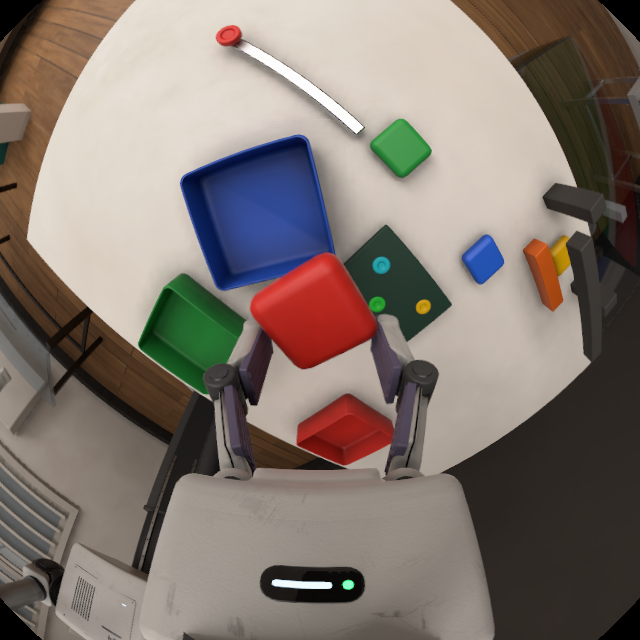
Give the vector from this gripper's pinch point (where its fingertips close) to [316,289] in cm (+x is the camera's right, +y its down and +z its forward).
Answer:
(-0.2, -2.8, -2.3)

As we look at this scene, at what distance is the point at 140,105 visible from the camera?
0.174 m

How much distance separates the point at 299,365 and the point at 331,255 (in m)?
0.061

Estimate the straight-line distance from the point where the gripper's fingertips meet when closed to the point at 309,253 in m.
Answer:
0.169

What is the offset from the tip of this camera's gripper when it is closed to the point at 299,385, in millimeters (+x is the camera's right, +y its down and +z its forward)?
(-33, 88, 254)

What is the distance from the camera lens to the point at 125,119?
0.179 meters

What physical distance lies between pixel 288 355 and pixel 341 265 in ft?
0.178

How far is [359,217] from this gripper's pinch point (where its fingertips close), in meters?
0.182

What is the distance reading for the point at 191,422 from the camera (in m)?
0.839

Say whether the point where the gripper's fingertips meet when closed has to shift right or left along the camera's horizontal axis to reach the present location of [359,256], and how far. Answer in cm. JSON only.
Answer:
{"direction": "right", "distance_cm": 4.3}

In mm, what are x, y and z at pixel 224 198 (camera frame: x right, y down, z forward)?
(-105, -133, 245)

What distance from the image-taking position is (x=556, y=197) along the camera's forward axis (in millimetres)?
201

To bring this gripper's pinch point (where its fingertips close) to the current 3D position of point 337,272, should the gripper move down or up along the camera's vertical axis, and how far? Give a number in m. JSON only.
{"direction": "up", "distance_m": 0.035}

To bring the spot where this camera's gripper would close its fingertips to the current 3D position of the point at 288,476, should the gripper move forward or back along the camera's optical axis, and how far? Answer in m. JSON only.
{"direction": "back", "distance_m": 0.081}

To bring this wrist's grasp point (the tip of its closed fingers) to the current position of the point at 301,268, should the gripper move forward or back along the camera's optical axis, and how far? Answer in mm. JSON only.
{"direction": "back", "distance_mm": 22}

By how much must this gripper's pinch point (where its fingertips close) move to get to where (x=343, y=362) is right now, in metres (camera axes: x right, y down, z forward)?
(0.033, 0.047, 0.229)

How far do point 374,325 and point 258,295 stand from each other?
0.059 m

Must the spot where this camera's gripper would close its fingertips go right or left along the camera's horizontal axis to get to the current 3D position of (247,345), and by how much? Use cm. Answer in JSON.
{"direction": "left", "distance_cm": 3.5}

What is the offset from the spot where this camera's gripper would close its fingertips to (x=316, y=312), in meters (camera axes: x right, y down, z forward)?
(-0.002, -0.018, -0.017)

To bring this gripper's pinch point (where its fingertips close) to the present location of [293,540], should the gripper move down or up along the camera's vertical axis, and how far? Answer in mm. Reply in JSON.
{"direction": "down", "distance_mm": 29}
